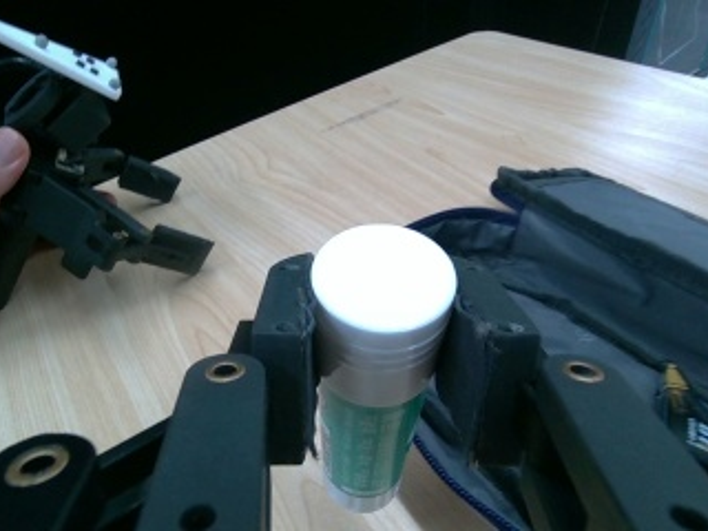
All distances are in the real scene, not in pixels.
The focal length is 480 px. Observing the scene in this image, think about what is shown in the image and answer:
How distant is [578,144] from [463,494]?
0.297 m

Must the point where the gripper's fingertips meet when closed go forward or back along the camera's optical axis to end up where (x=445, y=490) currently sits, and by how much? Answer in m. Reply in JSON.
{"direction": "forward", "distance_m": 0.079}

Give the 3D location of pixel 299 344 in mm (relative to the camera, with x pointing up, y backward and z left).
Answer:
(-12, -74, 8)

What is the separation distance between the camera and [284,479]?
0.657 ft

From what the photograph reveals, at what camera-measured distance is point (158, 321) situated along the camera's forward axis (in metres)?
0.276

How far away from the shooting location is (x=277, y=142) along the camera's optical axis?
0.421m

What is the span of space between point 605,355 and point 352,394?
0.172 m

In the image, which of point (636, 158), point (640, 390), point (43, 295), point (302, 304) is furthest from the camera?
point (636, 158)

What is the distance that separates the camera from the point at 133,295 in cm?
29.3

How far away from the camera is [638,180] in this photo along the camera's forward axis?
0.330 m

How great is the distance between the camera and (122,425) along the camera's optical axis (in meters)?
0.226

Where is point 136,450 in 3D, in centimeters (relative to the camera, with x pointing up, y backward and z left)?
(-2.5, -6.4, 3.0)

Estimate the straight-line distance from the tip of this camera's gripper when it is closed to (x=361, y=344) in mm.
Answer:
32

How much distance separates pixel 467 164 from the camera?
1.195ft

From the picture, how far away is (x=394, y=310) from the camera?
0.082 meters

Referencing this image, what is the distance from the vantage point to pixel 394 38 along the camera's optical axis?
115.5 centimetres

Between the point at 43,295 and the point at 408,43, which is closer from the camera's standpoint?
the point at 43,295

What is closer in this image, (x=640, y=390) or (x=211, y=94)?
(x=640, y=390)

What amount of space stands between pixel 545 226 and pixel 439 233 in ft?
0.174

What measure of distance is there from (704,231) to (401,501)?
20.4cm

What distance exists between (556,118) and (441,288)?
37.5cm

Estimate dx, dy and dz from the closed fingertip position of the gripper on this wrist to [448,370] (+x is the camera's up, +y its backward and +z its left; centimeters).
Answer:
(-1.3, 2.4, -1.3)

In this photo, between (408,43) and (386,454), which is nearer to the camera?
(386,454)

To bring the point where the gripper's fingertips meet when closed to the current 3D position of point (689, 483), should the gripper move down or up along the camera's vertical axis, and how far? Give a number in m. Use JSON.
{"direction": "down", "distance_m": 0.016}

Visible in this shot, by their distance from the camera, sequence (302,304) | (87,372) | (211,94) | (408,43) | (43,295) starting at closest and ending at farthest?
(302,304) < (87,372) < (43,295) < (211,94) < (408,43)

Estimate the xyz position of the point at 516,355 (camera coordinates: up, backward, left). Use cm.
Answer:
(-1.4, -7.4, -2.5)

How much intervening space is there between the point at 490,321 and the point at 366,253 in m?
0.027
